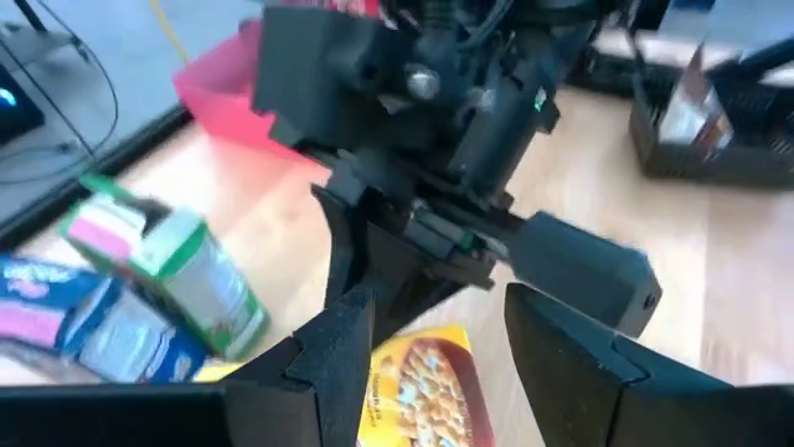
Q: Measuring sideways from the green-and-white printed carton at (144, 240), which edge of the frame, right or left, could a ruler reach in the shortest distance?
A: left
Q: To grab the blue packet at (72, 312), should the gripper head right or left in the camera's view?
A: left
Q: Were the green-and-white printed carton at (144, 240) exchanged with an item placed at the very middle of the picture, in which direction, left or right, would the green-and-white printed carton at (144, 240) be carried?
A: right
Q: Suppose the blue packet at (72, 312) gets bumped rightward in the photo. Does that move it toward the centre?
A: yes
